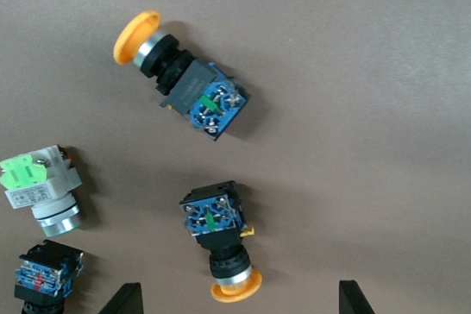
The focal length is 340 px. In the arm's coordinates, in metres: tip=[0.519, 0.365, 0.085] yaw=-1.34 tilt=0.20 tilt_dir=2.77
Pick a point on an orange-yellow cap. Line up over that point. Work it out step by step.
Orange-yellow cap: pixel (237, 292)
Spot straight below the gripper: (261, 212)
Gap right in the image ≈ -0.014 m
Gap up in the image ≈ -0.049 m
Image right, in the arm's axes = (cos(yaw), sin(yaw)) = (cos(-1.34), sin(-1.34)) = (0.229, -0.973)
Image up, in the arm's axes = (-sin(yaw), cos(yaw)) = (0.973, 0.229)
Move = gap right · image right + gap up · image up = -0.014 · (0.229, -0.973) + (-0.049) · (0.973, 0.229) = (-0.051, 0.002) m
Target = tip + move = (0.519, 0.365) + (-0.051, 0.002) = (0.468, 0.367) m
Length of the move = √((-0.051)² + 0.002²) = 0.051 m
Lined up before the move (within 0.02 m)? 0.051 ≥ 0.02, so no
